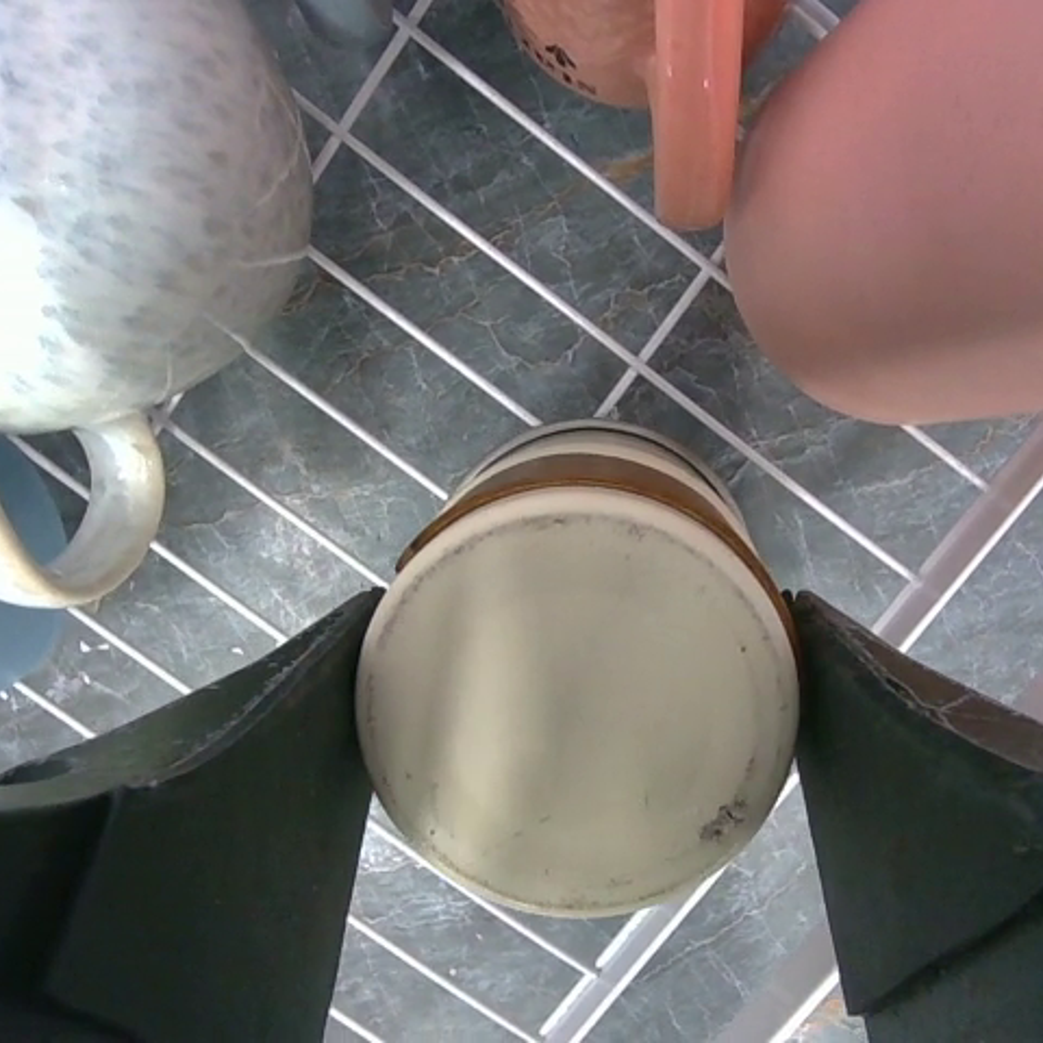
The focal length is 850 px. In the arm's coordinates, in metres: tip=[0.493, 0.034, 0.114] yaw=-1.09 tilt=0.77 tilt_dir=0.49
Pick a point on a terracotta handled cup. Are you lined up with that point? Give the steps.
Terracotta handled cup: pixel (670, 55)
Spot straight below the gripper: (584, 619)
Gap right in the picture: about 0.014 m
Gap up in the picture: about 0.089 m
Picture right, in the arm's axes = (cos(yaw), sin(yaw)) = (cos(-1.09), sin(-1.09)) = (0.462, -0.887)
Picture up, in the arm's axes = (-sin(yaw), cos(yaw)) = (0.887, 0.462)
Move = gap right * picture right + gap up * picture up = 0.014 * (0.462, -0.887) + 0.089 * (0.887, 0.462) = (0.085, 0.029) m
New position = tip + move = (0.493, 0.034) + (0.085, 0.029) = (0.578, 0.063) m
Distance to move = sqrt(0.085^2 + 0.029^2) = 0.090 m
Lined up (within 0.02 m)? 0.090 >= 0.02, so no
